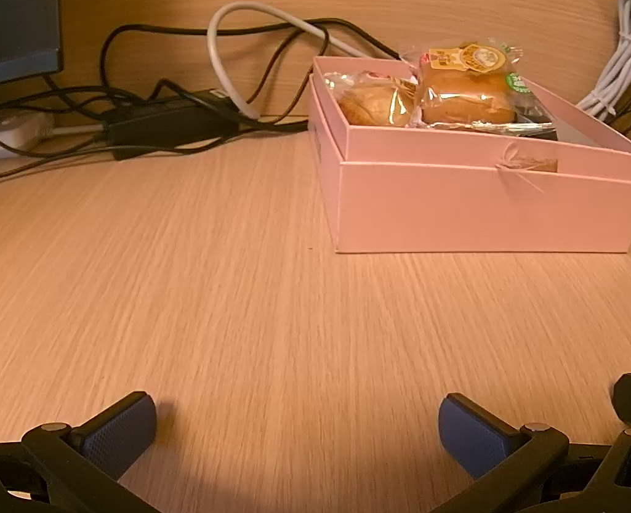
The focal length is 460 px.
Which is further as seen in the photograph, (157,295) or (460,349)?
(157,295)

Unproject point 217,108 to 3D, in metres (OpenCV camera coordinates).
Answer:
(-0.078, -0.122, 0.359)

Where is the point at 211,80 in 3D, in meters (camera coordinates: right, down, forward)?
(-0.097, -0.169, 0.412)

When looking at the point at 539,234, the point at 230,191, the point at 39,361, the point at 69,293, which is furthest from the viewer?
the point at 230,191

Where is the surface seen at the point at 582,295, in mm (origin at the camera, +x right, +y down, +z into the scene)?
(145, 19, 221)

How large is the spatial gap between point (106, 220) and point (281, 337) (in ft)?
0.492

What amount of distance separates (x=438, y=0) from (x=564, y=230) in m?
0.257

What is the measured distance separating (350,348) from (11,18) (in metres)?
0.310

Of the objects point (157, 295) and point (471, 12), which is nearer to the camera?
point (157, 295)

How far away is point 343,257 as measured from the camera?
0.241 m

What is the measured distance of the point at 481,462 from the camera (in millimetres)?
110

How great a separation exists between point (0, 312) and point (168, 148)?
195 mm

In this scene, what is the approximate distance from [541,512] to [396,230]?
7.32 inches

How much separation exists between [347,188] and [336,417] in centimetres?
11.1

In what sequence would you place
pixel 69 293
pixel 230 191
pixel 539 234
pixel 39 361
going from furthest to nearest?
pixel 230 191, pixel 539 234, pixel 69 293, pixel 39 361

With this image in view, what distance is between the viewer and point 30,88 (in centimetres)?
39.7

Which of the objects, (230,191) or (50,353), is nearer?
(50,353)

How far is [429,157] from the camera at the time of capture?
21.6 cm

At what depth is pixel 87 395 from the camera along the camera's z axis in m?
0.159

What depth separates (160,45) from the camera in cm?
39.2

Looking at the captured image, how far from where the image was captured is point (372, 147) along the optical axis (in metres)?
0.213

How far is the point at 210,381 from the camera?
0.170 m

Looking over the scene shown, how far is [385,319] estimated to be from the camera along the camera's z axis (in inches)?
7.96
